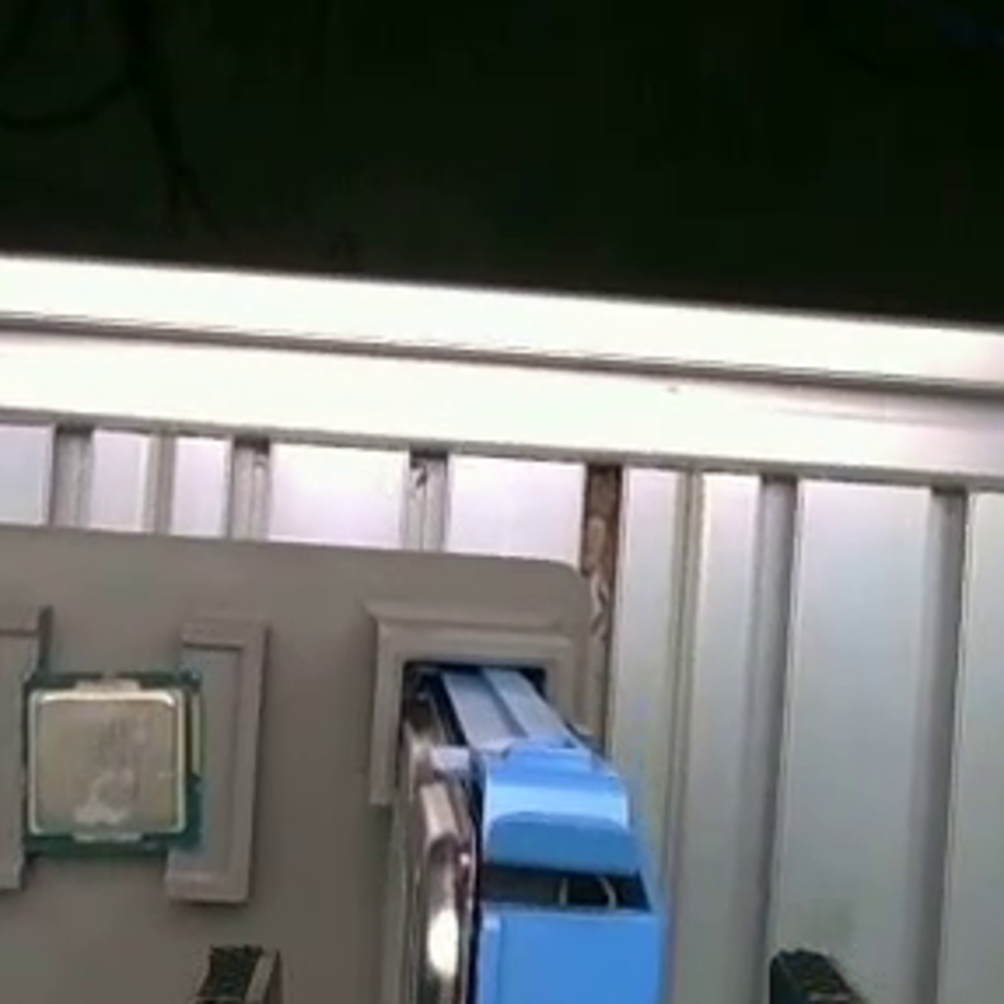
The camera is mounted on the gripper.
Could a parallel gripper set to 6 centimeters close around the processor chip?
Yes

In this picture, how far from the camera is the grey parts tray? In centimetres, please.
29.9

